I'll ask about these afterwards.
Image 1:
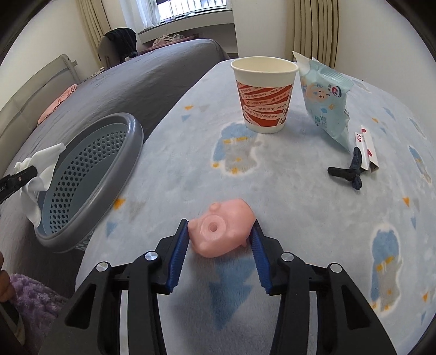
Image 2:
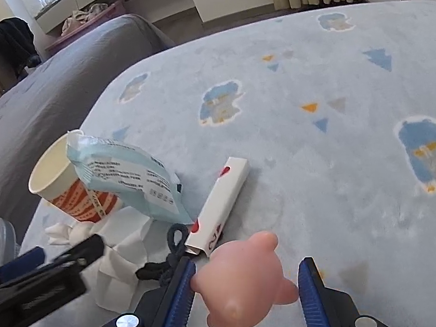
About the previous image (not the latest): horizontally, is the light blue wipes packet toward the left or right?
right
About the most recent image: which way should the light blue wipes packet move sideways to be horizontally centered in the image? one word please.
right
